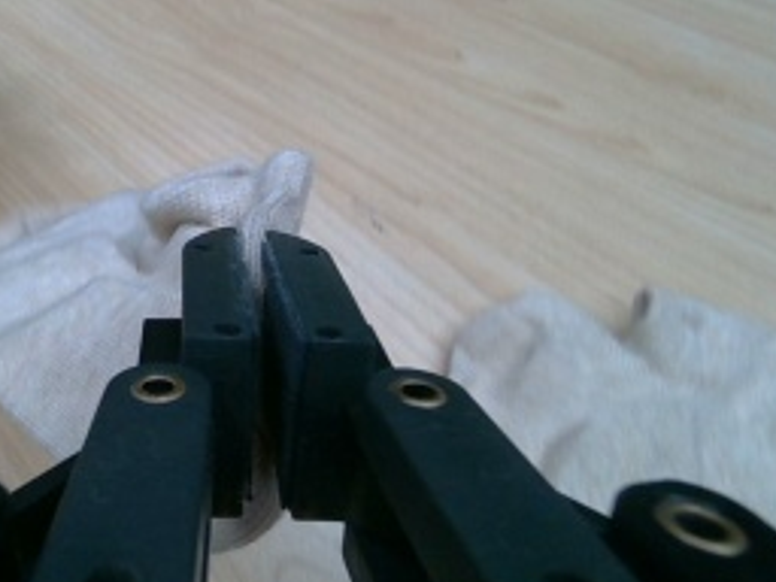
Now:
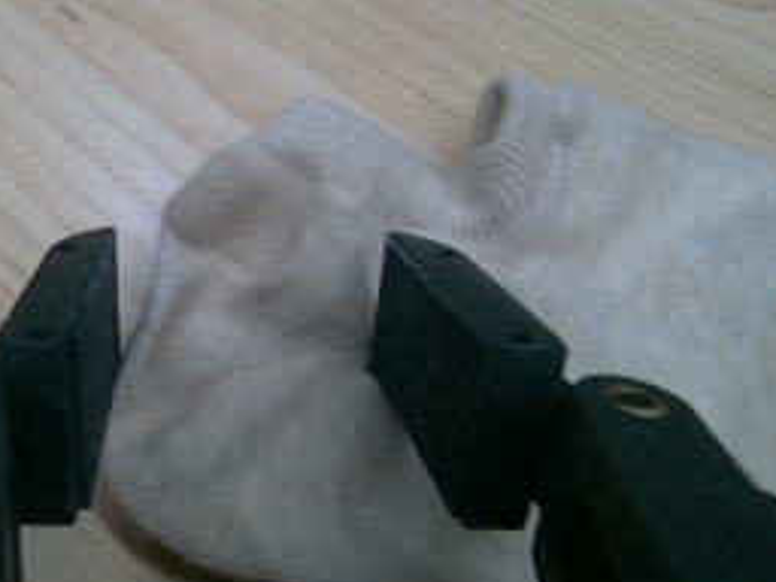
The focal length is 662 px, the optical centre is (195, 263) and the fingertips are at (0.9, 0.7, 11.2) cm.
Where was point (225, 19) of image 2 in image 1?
[476, 238]
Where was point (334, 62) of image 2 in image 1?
[546, 270]
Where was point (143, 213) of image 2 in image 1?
[428, 343]
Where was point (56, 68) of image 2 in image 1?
[375, 260]
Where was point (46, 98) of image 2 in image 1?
[373, 278]
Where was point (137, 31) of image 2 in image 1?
[423, 241]
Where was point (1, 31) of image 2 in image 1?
[337, 232]
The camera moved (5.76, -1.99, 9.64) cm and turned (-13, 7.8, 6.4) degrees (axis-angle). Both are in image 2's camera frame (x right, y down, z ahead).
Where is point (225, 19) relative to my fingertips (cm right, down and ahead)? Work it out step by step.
In image 1: (476, 238)
Lens distortion: small
Without the rotation = (476, 238) rotated by (13, -7.8, -6.4) degrees = (371, 62)
Parallax in x = 371 - 225 = 146 px
Pixels from centre = 371 - 195 = 176 px
Depth = (focal length · move right - pixels from centre · move ahead) / parallax = (662 · 5.76 - 176 · 9.64) / 146 = (3813.12 - 1696.64) / 146 = 2116.48 / 146 = 14.5 cm
Right of the camera = (x - centre x) · depth / focal length = (225 - 195) · 14.5 / 662 = 0.7 cm
Down from the camera = (y - centre y) · depth / focal length = (19 - 263) · 14.5 / 662 = -5.3 cm
Offset = (right, down, depth) - fingertips = (0.7, -5.3, 14.5) - (0.9, 0.7, 11.2) = (-0.2, -6.0, 3.3) cm
Between the fingers? no
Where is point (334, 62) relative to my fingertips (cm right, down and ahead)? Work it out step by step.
In image 1: (546, 270)
Lens distortion: small
Without the rotation = (546, 270) rotated by (13, -7.8, -6.4) degrees = (436, 88)
Parallax in x = 436 - 334 = 102 px
Pixels from centre = 436 - 195 = 241 px
Depth = (focal length · move right - pixels from centre · move ahead) / parallax = (662 · 5.76 - 241 · 9.64) / 102 = (3813.12 - 2323.24) / 102 = 1489.88 / 102 = 14.6 cm
Right of the camera = (x - centre x) · depth / focal length = (334 - 195) · 14.6 / 662 = 3.1 cm
Down from the camera = (y - centre y) · depth / focal length = (62 - 263) · 14.6 / 662 = -4.4 cm
Offset = (right, down, depth) - fingertips = (3.1, -4.4, 14.6) - (0.9, 0.7, 11.2) = (2.2, -5.1, 3.4) cm
Between the fingers? no
